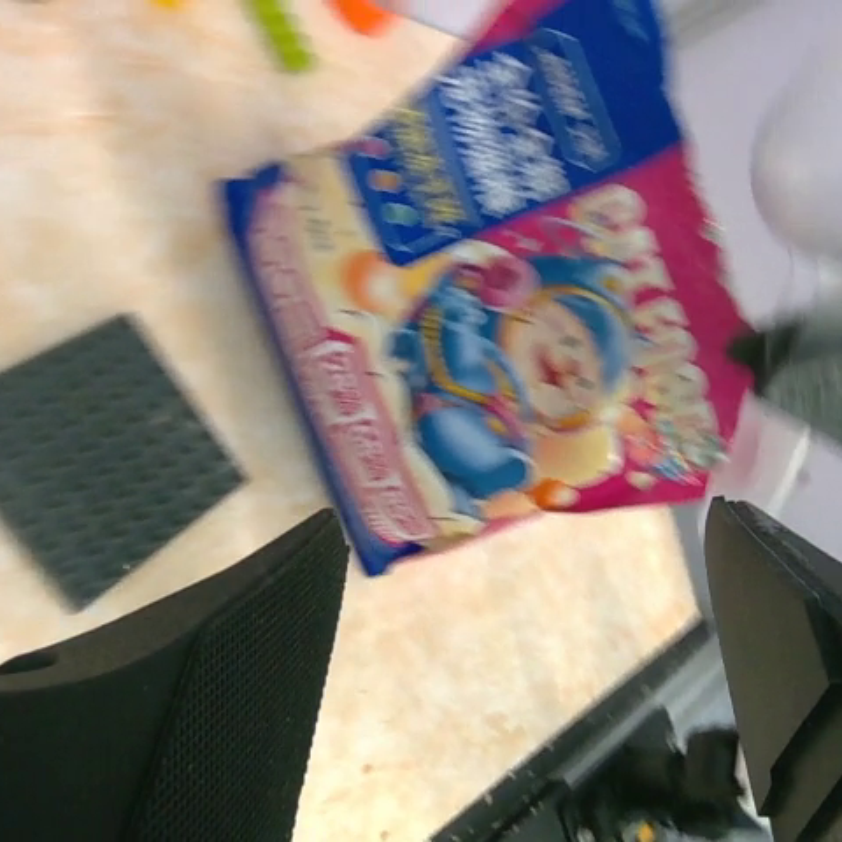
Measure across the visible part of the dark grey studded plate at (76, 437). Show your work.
True size ≈ 12.5 cm
Opposite edges: (22, 363), (162, 545)
Size in pixels = √((162 − 22)² + (545 − 363)²) = 230 px
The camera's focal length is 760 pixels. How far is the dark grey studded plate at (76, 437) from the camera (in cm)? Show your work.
Depth = focal length × true size / size in pixels = 760 × 12.5 / 230 = 41.3 cm
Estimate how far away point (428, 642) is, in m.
0.591
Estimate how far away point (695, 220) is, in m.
0.393
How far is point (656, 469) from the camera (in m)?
0.429
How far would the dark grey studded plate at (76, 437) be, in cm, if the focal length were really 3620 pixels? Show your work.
Depth = focal length × true size / size in pixels = 3620 × 12.5 / 230 = 196.7 cm
